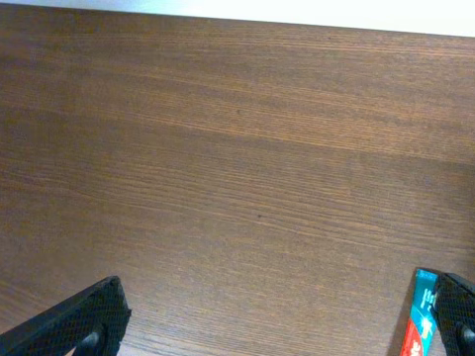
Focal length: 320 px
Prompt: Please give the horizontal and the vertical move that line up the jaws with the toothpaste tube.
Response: Go 14.1 centimetres to the right and 20.4 centimetres down.

